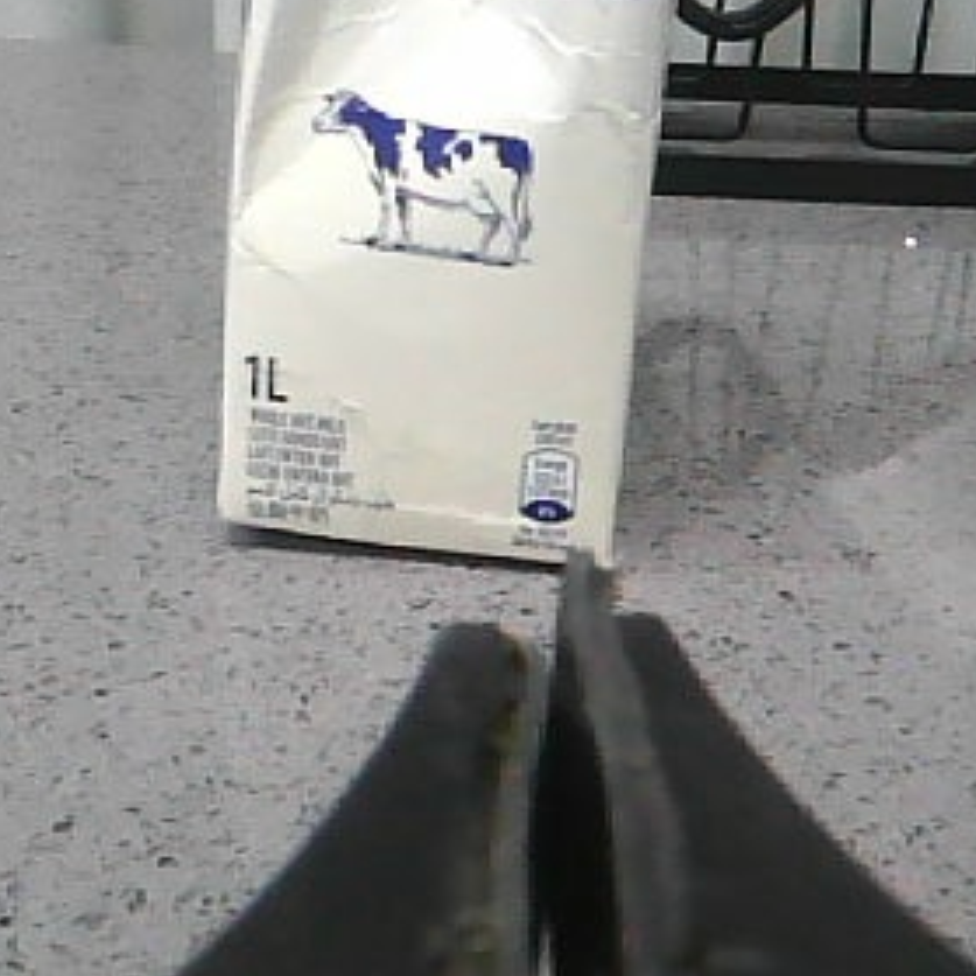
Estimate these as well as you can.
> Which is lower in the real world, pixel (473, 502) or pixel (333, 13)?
Pixel (473, 502).
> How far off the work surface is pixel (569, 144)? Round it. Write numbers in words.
Eight centimetres.
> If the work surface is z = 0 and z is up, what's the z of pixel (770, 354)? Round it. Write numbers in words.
Zero centimetres.
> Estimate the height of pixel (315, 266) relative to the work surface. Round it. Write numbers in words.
Six centimetres.
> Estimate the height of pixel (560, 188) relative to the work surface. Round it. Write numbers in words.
Eight centimetres.
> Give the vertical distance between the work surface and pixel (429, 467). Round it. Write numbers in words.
Two centimetres.
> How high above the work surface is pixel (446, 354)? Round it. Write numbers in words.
Four centimetres.
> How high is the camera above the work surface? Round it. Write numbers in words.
Sixteen centimetres.
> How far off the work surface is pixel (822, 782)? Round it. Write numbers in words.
Zero centimetres.
